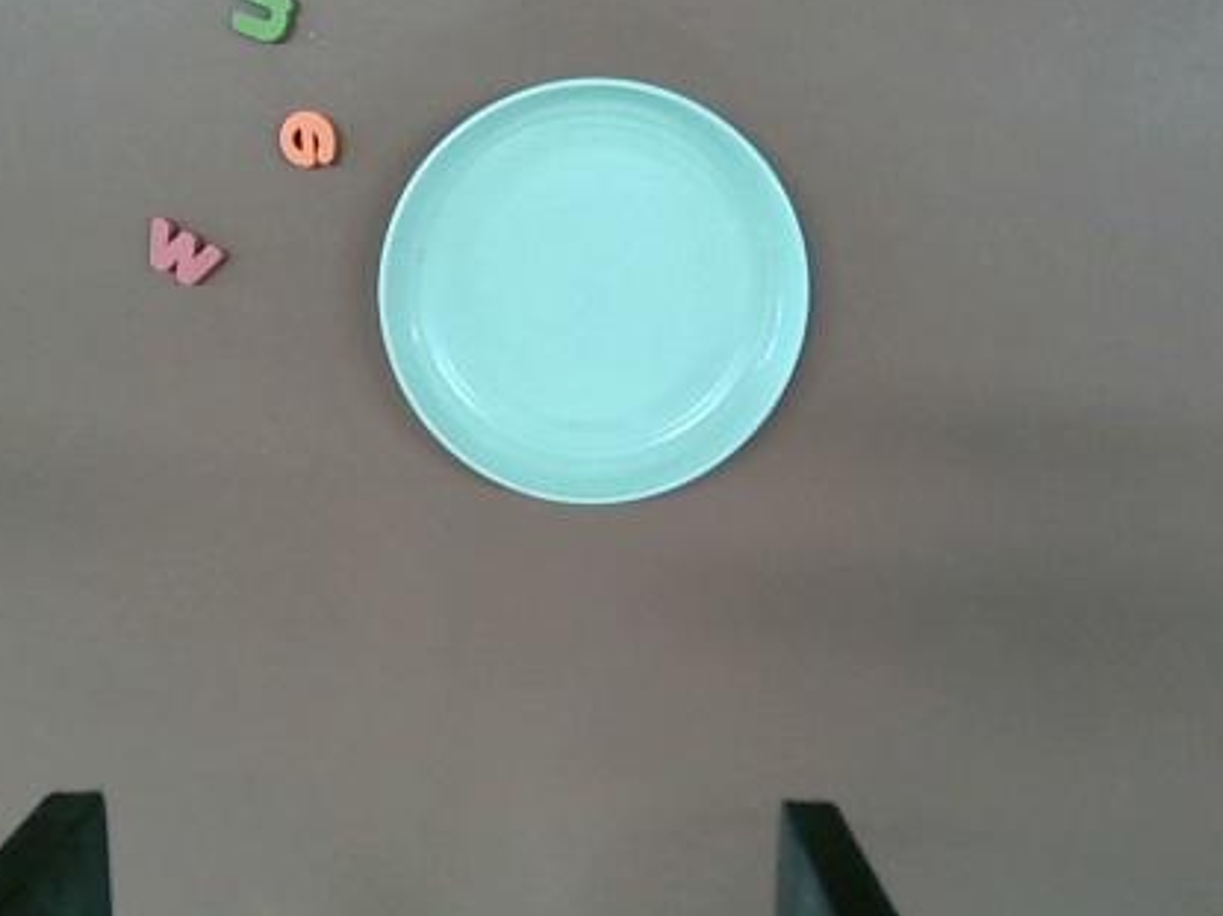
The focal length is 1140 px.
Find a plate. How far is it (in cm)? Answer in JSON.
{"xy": [596, 266], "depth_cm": 54.3}
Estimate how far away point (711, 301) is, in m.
0.54
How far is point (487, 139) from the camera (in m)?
0.52
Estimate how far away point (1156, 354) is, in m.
0.55
